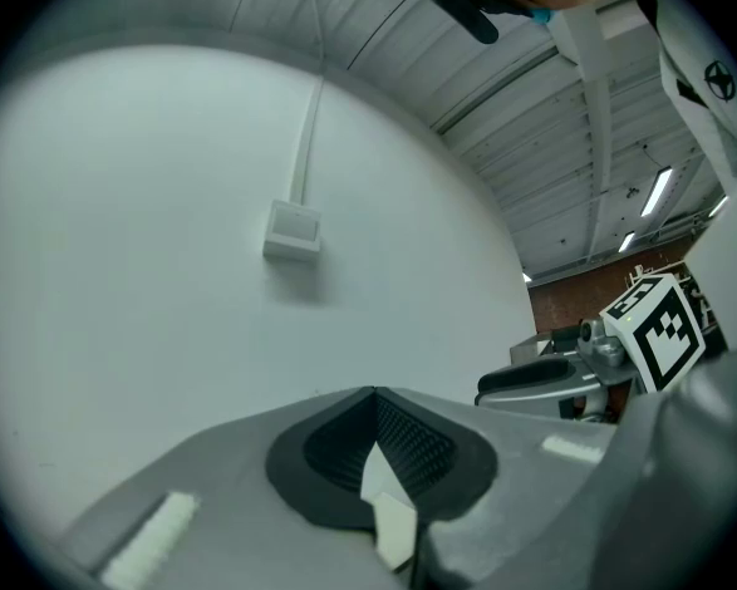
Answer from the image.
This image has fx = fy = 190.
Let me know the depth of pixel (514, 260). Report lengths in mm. 1348
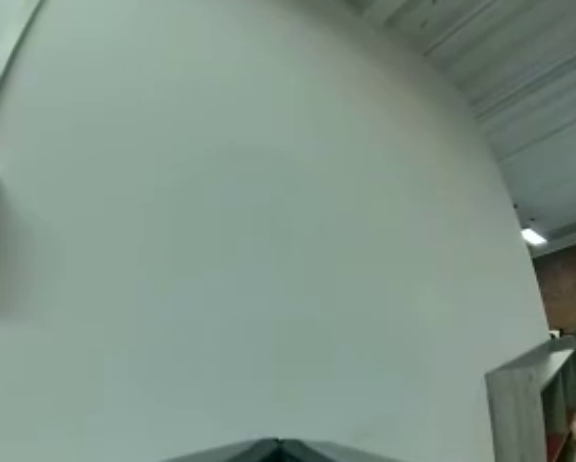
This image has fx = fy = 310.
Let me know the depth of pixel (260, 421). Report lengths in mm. 324
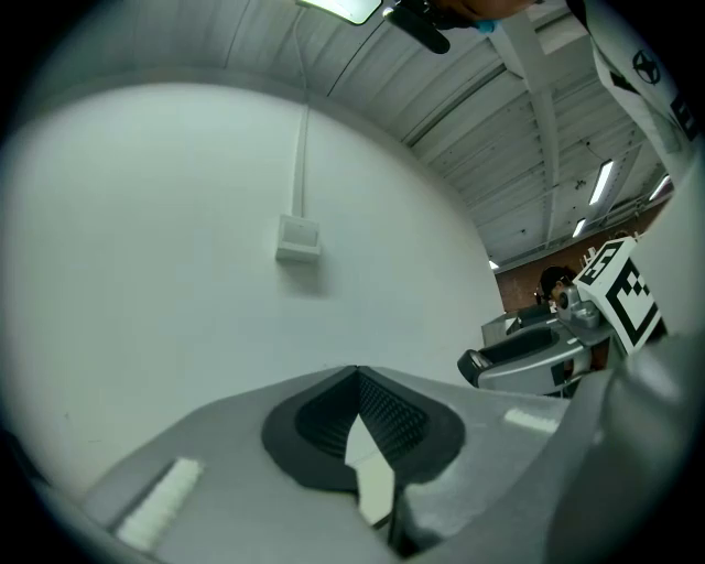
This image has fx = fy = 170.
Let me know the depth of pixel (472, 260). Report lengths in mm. 1074
